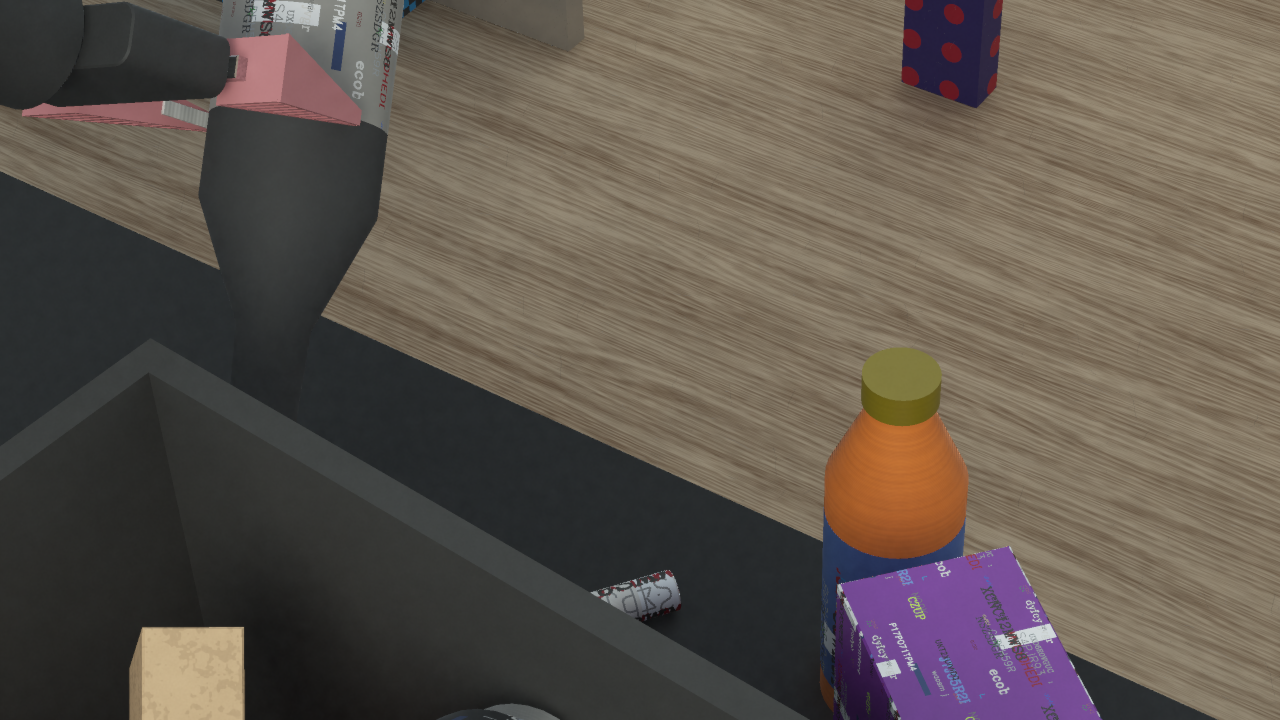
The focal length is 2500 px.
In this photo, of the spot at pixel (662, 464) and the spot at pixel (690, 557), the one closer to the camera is the spot at pixel (690, 557).
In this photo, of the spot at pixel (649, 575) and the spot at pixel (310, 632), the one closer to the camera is the spot at pixel (310, 632).
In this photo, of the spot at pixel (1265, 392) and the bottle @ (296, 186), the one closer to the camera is the bottle @ (296, 186).
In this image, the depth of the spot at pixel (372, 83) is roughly 1.047 m.
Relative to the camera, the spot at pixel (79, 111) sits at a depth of 1.020 m.
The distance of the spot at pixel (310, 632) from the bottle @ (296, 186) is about 0.201 m.
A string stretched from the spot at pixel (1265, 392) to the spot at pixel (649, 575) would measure 1.428 m.
